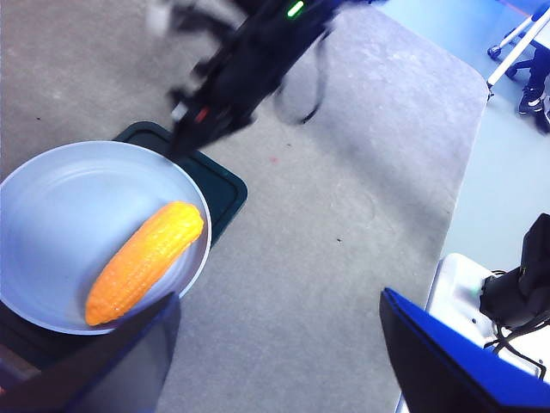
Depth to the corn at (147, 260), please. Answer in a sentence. The corn at (147, 260) lies at roughly 0.361 meters from the camera.
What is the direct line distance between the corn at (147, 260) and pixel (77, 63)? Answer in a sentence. A straight line from the corn at (147, 260) to pixel (77, 63) would be 0.313 meters long.
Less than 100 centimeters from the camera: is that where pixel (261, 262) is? Yes
